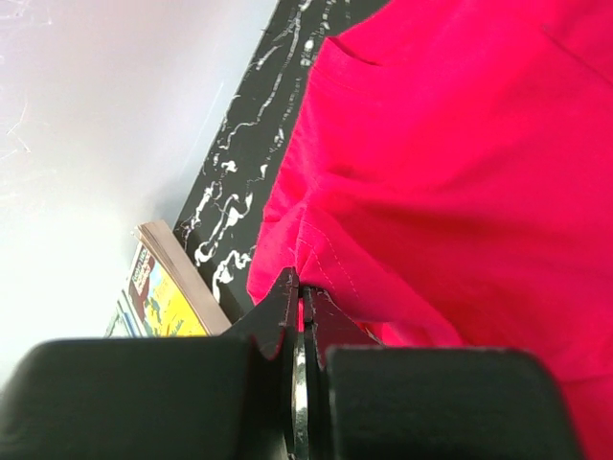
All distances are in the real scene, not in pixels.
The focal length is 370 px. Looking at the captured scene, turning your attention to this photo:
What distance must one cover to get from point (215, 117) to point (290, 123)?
0.354 ft

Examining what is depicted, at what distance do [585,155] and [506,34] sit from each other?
7.0 cm

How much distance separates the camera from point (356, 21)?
0.250m

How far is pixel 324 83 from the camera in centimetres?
26.0

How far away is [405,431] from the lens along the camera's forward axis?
3.0cm

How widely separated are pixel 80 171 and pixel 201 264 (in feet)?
0.494

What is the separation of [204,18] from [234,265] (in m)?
0.220

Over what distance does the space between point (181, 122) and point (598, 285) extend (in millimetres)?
362

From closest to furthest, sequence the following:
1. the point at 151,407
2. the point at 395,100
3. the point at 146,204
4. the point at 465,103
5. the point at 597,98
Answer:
the point at 151,407
the point at 597,98
the point at 465,103
the point at 395,100
the point at 146,204

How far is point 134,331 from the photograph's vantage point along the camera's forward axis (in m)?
0.539

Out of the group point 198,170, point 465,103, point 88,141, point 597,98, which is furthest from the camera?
point 198,170

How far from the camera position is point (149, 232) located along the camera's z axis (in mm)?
430

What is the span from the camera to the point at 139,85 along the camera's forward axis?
0.328m

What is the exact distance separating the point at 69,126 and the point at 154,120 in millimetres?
73

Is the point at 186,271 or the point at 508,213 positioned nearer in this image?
the point at 508,213

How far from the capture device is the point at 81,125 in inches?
13.03

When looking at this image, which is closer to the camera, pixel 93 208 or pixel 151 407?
pixel 151 407

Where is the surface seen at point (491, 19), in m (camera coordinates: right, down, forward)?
(0.093, -0.108, 0.186)

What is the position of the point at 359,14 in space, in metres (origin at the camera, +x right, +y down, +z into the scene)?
(0.035, -0.147, 0.249)

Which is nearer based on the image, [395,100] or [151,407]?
[151,407]

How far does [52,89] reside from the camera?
0.971ft

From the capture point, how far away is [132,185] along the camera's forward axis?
0.414 meters

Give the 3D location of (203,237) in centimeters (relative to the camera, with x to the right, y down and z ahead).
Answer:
(-11.2, 0.4, 39.9)
